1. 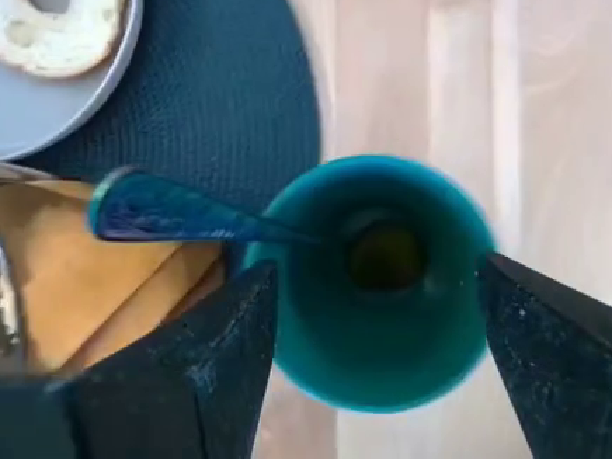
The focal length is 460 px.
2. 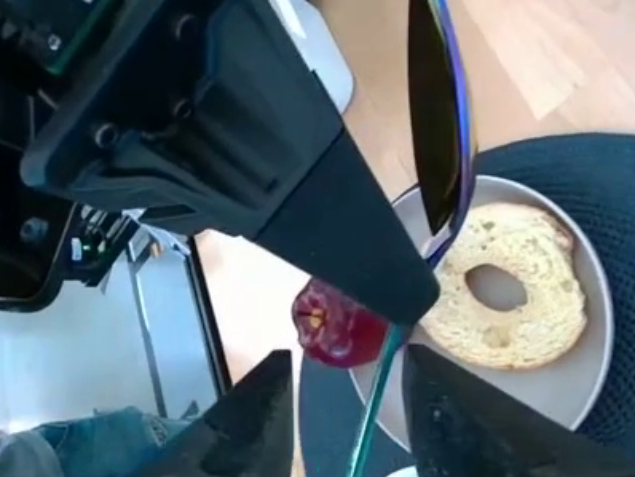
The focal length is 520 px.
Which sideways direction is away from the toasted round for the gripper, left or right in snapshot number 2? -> Left.
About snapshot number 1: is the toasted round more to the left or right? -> Left.
